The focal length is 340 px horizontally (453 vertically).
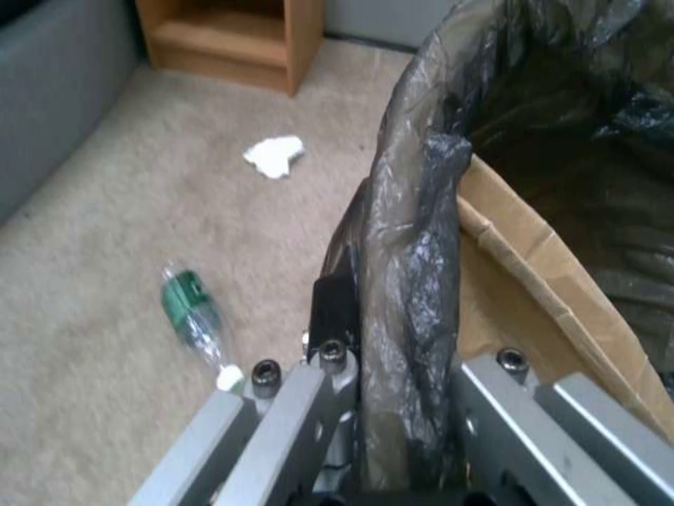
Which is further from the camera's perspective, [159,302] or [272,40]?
[272,40]

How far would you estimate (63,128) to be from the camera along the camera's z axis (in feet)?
2.17

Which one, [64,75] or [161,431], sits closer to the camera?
[161,431]

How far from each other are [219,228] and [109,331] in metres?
0.21

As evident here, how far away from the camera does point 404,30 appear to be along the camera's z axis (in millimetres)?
1041

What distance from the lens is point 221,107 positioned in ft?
2.70

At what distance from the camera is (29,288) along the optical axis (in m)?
0.51

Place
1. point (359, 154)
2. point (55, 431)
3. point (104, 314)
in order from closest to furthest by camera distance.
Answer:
point (55, 431)
point (104, 314)
point (359, 154)

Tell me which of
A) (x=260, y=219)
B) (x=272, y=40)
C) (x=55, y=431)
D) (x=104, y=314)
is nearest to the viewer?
(x=55, y=431)

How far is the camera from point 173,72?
0.90 m

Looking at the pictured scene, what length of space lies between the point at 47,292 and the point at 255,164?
381mm

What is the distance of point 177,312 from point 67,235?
0.28 metres

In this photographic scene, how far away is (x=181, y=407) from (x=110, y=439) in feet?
0.26

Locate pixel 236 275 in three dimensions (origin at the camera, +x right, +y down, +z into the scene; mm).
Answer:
(-158, 23, 555)

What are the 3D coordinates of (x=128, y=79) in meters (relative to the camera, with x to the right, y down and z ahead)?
(-0.500, -0.322, 0.823)

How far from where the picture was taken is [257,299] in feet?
1.74

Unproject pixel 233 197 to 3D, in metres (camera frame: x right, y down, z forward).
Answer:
(-0.194, -0.085, 0.657)

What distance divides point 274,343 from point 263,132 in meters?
0.43

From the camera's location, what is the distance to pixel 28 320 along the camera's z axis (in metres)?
0.48

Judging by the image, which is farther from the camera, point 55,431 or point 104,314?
point 104,314

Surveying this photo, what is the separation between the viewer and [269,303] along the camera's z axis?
530 mm

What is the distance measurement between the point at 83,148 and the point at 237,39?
1.387 feet

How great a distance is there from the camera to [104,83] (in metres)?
0.75
